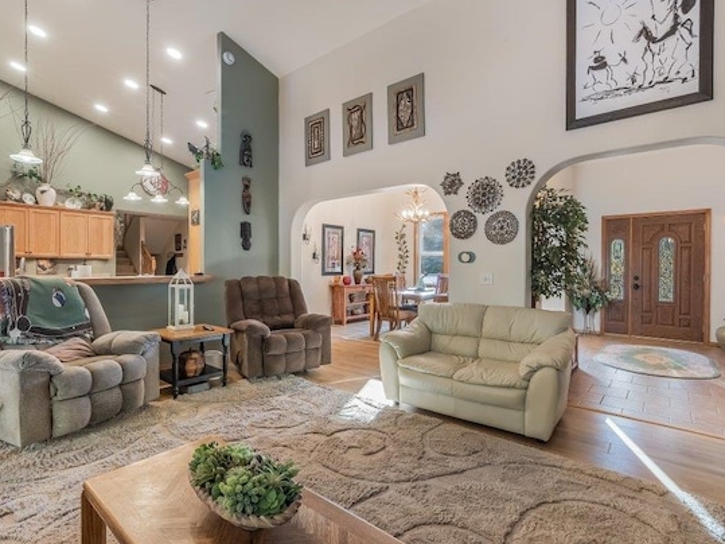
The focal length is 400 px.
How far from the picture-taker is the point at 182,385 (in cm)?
367

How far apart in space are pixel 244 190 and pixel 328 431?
3.71 m

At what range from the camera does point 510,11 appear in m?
3.72

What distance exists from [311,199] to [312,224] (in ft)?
6.59

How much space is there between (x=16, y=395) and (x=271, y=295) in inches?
100

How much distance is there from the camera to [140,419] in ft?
10.0

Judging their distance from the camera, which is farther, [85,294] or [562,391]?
[85,294]

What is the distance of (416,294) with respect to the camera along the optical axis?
6443 mm

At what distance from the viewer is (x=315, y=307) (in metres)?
7.49

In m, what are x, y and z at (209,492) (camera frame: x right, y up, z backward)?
(-0.49, -0.70, -1.28)

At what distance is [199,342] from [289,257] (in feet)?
7.25

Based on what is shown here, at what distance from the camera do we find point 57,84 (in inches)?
249

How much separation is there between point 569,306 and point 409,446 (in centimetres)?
566

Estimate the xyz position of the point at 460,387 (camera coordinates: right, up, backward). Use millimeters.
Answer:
(727, -854, -2987)

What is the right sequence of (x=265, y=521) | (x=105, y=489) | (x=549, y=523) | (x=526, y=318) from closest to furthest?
(x=265, y=521)
(x=105, y=489)
(x=549, y=523)
(x=526, y=318)

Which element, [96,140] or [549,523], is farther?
[96,140]

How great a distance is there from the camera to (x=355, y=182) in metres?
5.03

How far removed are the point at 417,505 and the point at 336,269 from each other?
625 cm

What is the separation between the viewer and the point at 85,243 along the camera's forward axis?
7.04 m

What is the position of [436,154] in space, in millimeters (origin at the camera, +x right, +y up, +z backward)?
(786, 1254, -4296)

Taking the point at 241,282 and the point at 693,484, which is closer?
the point at 693,484

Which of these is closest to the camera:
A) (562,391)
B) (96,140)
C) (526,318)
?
(562,391)

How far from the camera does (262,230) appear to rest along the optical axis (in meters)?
5.75
